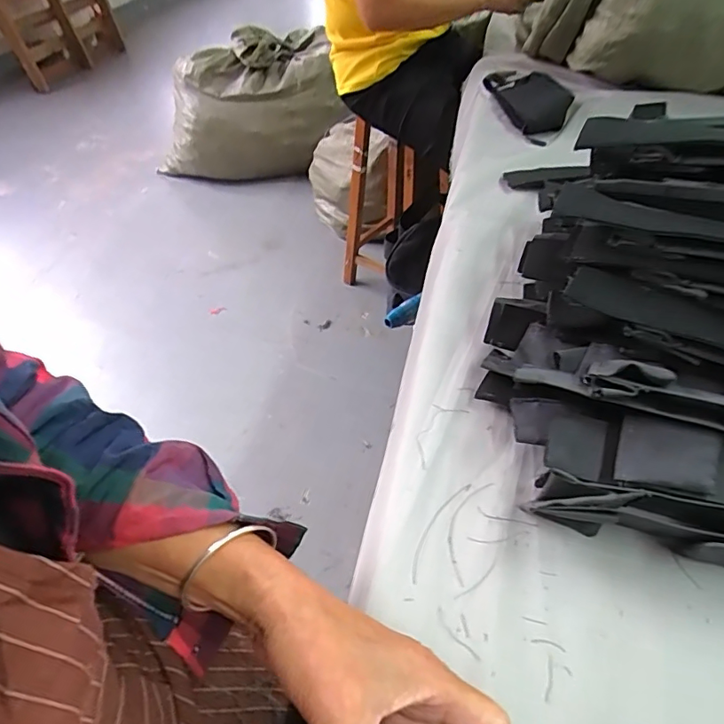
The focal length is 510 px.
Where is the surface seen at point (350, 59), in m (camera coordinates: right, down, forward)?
(-0.027, -0.731, 1.238)

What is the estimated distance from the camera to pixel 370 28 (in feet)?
3.774

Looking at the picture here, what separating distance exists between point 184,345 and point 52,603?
163.0 centimetres

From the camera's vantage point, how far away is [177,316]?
177.6cm

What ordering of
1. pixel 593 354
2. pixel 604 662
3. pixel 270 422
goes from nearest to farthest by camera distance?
1. pixel 604 662
2. pixel 593 354
3. pixel 270 422

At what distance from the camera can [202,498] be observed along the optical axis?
0.917ft

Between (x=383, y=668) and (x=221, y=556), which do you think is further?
(x=221, y=556)

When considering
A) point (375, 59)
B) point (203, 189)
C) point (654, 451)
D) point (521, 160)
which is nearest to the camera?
point (654, 451)

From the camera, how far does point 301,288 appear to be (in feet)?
5.909

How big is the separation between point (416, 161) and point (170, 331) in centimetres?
99.1

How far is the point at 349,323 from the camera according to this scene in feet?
5.385

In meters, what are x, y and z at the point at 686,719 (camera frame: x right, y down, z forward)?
(0.170, 0.188, 0.270)

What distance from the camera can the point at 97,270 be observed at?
202.4 cm

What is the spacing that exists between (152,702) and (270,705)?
0.079 m

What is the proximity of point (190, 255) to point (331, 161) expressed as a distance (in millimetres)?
648

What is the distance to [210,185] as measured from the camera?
237.0 cm

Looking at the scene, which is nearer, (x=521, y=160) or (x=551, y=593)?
(x=551, y=593)

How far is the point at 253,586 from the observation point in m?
0.248

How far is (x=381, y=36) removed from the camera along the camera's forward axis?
117.4 centimetres

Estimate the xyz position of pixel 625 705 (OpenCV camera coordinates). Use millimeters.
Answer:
(142, 185, 275)

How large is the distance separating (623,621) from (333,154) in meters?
1.867

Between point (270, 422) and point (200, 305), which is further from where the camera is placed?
point (200, 305)

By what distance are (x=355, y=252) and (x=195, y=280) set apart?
594mm
